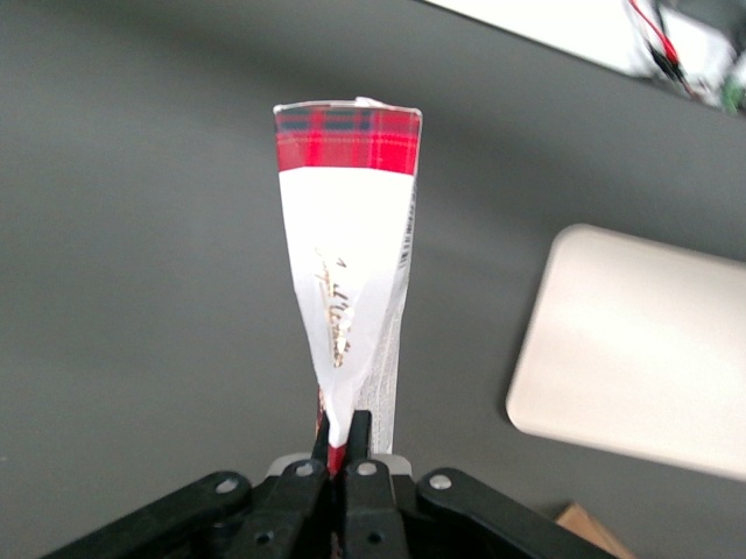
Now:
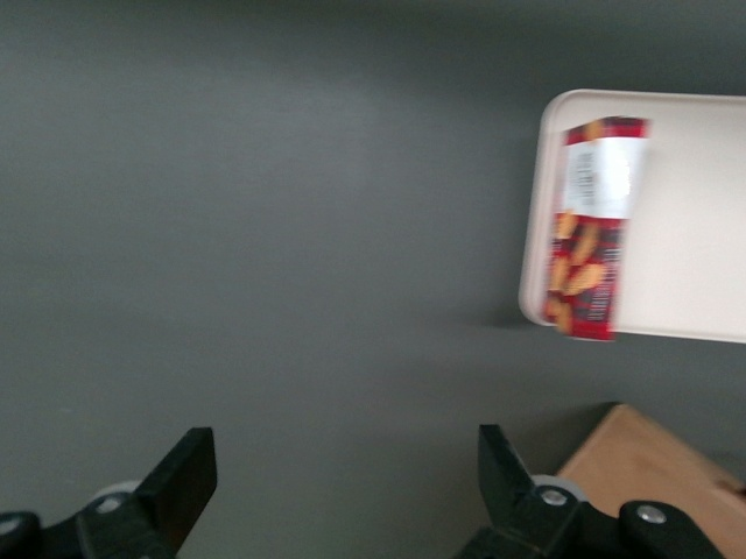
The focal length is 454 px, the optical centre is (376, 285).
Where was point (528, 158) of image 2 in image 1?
[533, 279]
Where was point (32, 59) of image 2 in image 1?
[39, 85]
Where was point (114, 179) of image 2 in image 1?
[113, 226]
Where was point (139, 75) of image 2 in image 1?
[161, 126]
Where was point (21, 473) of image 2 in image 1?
out of view
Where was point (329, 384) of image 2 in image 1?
hidden
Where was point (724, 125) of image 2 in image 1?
[696, 280]
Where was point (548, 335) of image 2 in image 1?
[523, 438]
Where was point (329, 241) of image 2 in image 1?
hidden
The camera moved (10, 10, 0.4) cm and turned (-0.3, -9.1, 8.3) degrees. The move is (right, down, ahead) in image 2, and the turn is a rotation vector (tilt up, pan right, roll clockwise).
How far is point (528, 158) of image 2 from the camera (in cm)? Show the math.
Match in image 1: (533, 279)
Lens distortion: small
With the camera's turn undone = (533, 279) rotated by (0.3, 9.1, -8.3) degrees = (616, 246)
Disparity in x = 616 − 528 = 88 px
Pixels from centre = 616 − 376 = 240 px
Depth = (focal length × move right − pixels from centre × move ahead) / disparity = (454 × 10 − 240 × 0.4) / 88 = (4540 − 96) / 88 = 4444 / 88 = 50.5 cm
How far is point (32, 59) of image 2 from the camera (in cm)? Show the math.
Match in image 1: (39, 85)
Lens distortion: small
With the camera's turn undone = (39, 85) rotated by (0.3, 9.1, -8.3) degrees = (117, 143)
Disparity in x = 117 − 32 = 85 px
Pixels from centre = 117 − 376 = -259 px
Depth = (focal length × move right − pixels from centre × move ahead) / disparity = (454 × 10 − (-259) × 0.4) / 85 = (4540 − (-103.6)) / 85 = 4643.6 / 85 = 54.6 cm
